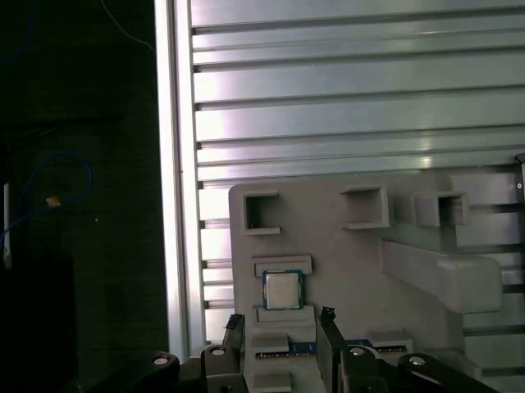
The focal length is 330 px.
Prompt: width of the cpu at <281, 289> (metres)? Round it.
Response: It's about 0.04 m across.

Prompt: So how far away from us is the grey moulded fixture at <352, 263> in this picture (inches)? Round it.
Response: I'd estimate 12 in.

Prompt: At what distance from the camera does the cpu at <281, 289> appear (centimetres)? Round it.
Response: Around 30 cm.

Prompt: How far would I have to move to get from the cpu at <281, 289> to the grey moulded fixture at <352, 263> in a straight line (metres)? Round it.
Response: Approximately 0.07 m.

